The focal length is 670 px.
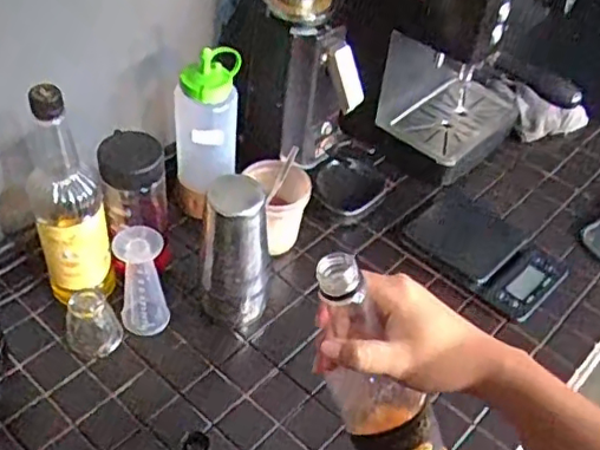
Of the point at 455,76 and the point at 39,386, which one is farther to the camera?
the point at 455,76

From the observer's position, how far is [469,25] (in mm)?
1031

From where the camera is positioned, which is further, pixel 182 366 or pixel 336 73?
pixel 336 73

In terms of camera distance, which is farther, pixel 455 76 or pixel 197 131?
pixel 455 76

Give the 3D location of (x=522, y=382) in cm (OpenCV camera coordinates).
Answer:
(15.2, 10.7, 45.7)

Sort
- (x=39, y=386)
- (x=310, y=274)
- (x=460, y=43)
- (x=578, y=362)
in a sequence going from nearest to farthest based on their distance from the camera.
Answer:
(x=39, y=386), (x=578, y=362), (x=310, y=274), (x=460, y=43)

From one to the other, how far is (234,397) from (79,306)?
0.197 meters

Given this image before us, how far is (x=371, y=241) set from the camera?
93.0 centimetres

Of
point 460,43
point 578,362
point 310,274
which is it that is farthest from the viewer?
point 460,43

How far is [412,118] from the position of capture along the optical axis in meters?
1.073

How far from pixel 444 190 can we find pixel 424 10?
11.04 inches

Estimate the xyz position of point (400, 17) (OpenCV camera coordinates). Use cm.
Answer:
(16.3, -33.6, 109.6)

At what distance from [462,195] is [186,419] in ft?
1.799

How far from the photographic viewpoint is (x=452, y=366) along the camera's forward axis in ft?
1.496

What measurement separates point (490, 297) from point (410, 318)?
0.429 m

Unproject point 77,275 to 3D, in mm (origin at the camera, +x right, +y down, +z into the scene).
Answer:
(-255, 58, 765)

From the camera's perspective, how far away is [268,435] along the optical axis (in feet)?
2.307

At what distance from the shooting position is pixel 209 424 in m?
0.708

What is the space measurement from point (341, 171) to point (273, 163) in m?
0.116

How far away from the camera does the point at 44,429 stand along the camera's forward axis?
687 mm

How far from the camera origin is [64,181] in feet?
2.277

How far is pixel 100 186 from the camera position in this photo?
2.429 feet

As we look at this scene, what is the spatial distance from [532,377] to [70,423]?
0.476 meters
